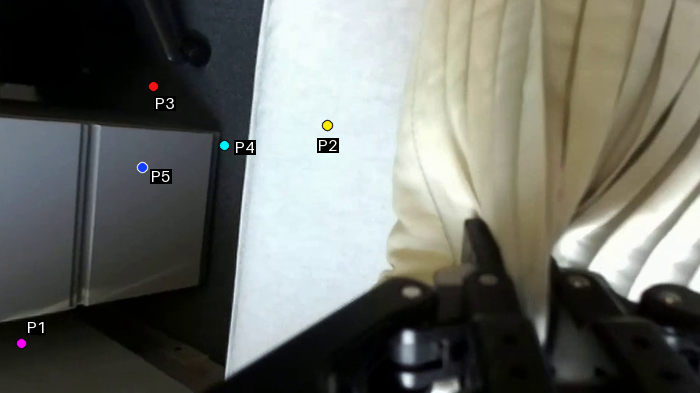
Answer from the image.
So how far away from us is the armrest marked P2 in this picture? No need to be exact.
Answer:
471mm
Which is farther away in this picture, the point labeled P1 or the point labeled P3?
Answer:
The point labeled P3
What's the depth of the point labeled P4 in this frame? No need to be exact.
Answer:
1263mm
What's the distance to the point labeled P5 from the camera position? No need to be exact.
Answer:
1135mm
